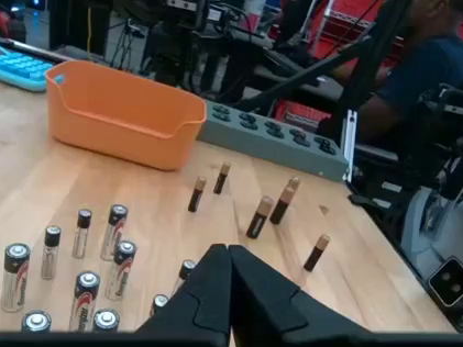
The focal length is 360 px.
1. Measured only along the gripper's pointing direction, how far away from the fingertips is the silver battery located at (118, 212)? Tell me briefly.
Around 17.0 centimetres to go.
2. Is the silver battery located at (118, 212) on the gripper's line, within 4 centimetres?
no
